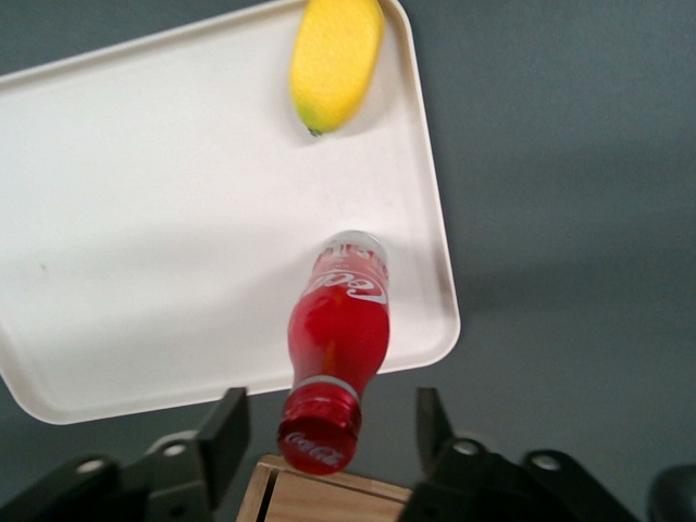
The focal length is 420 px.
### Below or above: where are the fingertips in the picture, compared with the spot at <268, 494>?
above

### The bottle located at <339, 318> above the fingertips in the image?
yes

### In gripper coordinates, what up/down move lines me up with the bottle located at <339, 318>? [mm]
24 up

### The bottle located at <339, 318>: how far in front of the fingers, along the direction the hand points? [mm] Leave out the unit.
35

